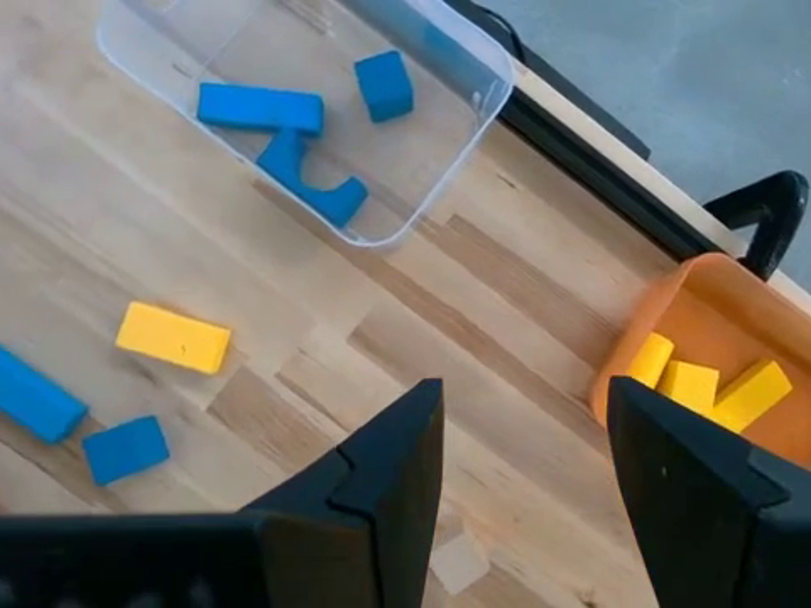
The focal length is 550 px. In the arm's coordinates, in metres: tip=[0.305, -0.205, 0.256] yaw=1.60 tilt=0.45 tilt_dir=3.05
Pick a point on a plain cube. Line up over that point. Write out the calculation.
Plain cube: at (386, 83)
Spot straight below the gripper: (472, 367)
Offset right in the image ~ -0.058 m
Offset up in the image ~ 0.179 m
Image right, in the arm's axes = (cos(yaw), sin(yaw)) = (cos(1.60), sin(1.60)) = (-0.029, 1.000)
Image up, in the arm's axes = (-sin(yaw), cos(yaw)) = (-1.000, -0.029)
Move = offset right * image right + offset up * image up = -0.058 * (-0.029, 1.000) + 0.179 * (-1.000, -0.029) = (-0.177, -0.063) m
New position = tip + move = (0.305, -0.205) + (-0.177, -0.063) = (0.128, -0.268) m
Length of the move = sqrt((-0.177)**2 + (-0.063)**2) = 0.188 m
Lined up before moving (within 0.02 m)? 0.188 >= 0.02, so no
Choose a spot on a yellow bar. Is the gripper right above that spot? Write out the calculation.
Yellow bar: at (174, 338)
Spot straight below the gripper: (472, 367)
Offset right in the image ~ -0.188 m
Offset up in the image ~ 0.017 m
Image right, in the arm's axes = (cos(yaw), sin(yaw)) = (cos(1.60), sin(1.60)) = (-0.029, 1.000)
Image up, in the arm's axes = (-sin(yaw), cos(yaw)) = (-1.000, -0.029)
Move = offset right * image right + offset up * image up = -0.188 * (-0.029, 1.000) + 0.017 * (-1.000, -0.029) = (-0.012, -0.188) m
New position = tip + move = (0.305, -0.205) + (-0.012, -0.188) = (0.293, -0.393) m
Length of the move = sqrt((-0.012)**2 + (-0.188)**2) = 0.188 m
Lined up (within 0.02 m)? 0.188 >= 0.02, so no
